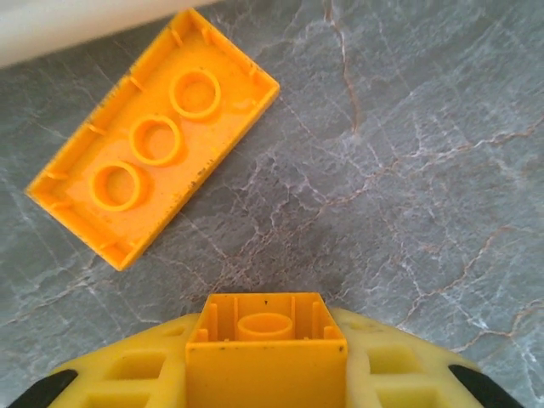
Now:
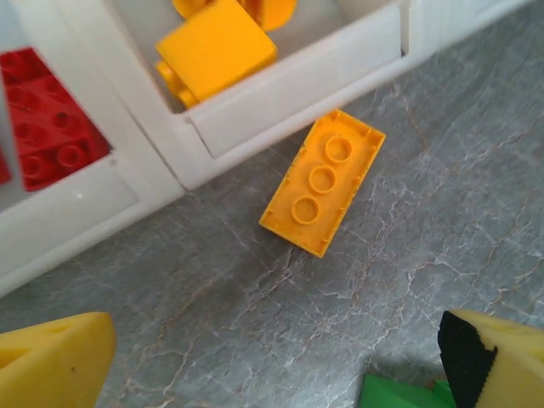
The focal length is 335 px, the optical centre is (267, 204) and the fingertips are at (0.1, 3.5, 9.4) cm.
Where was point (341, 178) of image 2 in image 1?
[189, 143]
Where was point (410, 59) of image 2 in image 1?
out of view
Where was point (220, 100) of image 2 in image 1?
out of view
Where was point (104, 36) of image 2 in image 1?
out of view
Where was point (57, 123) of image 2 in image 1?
out of view
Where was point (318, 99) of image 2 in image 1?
out of view
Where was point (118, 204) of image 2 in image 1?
out of view
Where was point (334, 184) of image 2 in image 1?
[172, 153]
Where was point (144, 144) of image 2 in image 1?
out of view
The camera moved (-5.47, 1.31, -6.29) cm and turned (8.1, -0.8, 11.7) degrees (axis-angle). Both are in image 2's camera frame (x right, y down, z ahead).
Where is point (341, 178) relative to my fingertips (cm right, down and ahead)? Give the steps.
Match in image 1: (189, 143)
Lens distortion: small
With the camera's turn undone = (189, 143) rotated by (-8.1, 0.8, -11.7) degrees = (189, 207)
Disparity in x = 189 − 341 = -152 px
Pixels from centre = 189 − 267 = -78 px
Depth = (focal length × move right − pixels from centre × move ahead) ÷ disparity = (335 × (-5.47) − (-78) × (-6.29)) ÷ (-152) = (-1832.45 − 490.62) ÷ (-152) = -2323.07 ÷ (-152) = 15.3 cm
Right of the camera = (x − centre x) × depth ÷ focal length = (341 − 267) × 15.3 ÷ 335 = 3.4 cm
Down from the camera = (y − centre y) × depth ÷ focal length = (178 − 204) × 15.3 ÷ 335 = -1.2 cm
Offset = (right, down, depth) − fingertips = (3.4, -1.2, 15.3) − (0.1, 3.5, 9.4) = (3.3, -4.7, 5.9) cm
Between the fingers? no
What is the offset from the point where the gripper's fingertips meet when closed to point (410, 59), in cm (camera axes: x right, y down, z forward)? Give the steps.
Match in image 1: out of view, so can't triangulate
Estimated depth ≈ 13.6 cm
Right of the camera = (x − centre x) × depth ÷ focal length = (410 − 267) × 13.6 ÷ 335 = 5.8 cm
Down from the camera = (y − centre y) × depth ÷ focal length = (59 − 204) × 13.6 ÷ 335 = -5.9 cm
Offset = (right, down, depth) − fingertips = (5.8, -5.9, 13.6) − (0.1, 3.5, 9.4) = (5.7, -9.4, 4.2) cm
Between the fingers? no
